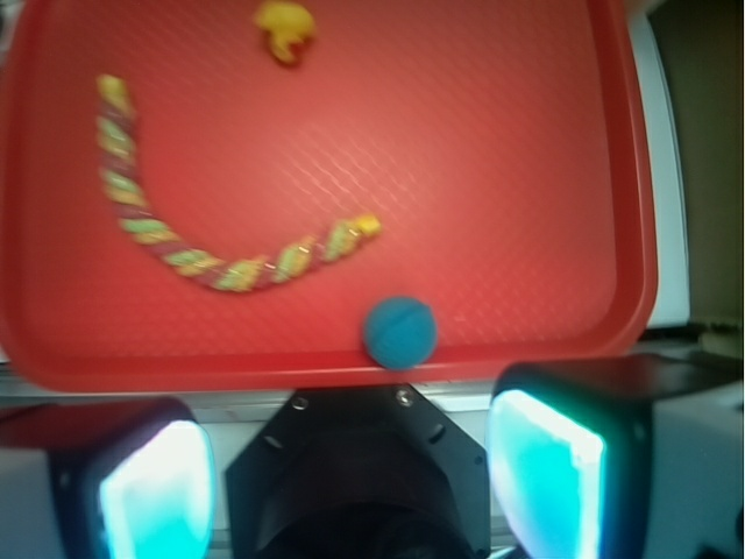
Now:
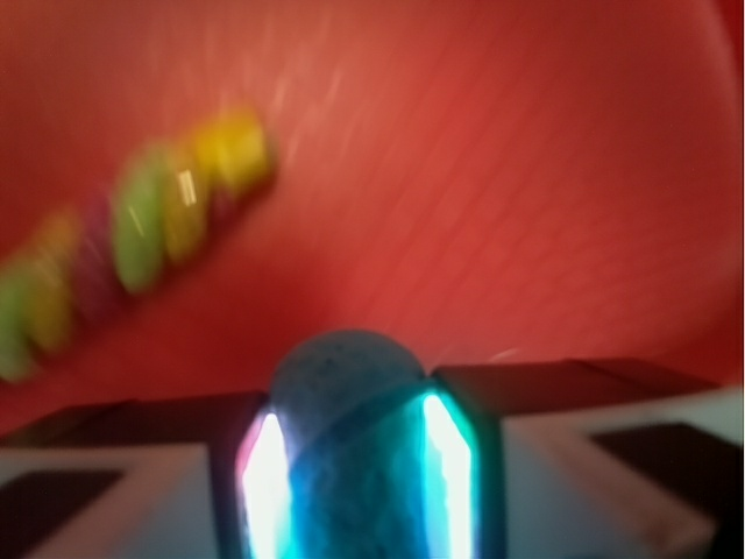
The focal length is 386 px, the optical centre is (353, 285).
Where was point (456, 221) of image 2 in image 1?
[449, 266]
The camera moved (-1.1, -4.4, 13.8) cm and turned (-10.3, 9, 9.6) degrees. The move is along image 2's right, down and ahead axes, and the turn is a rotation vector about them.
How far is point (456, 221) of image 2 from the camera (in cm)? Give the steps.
In image 1: (449, 266)
Lens distortion: small
Without the rotation = (449, 266) rotated by (10.3, -9, -9.6) degrees = (378, 186)
Shift in x = 378 - 456 = -78 px
Pixels from centre = 378 - 353 = 25 px
Depth = (focal length * move right - pixels from centre * move ahead) / shift = (386 * (-1.1) - 25 * 13.8) / (-78) = (-424.6 - 345) / (-78) = -769.6 / (-78) = 9.9 cm
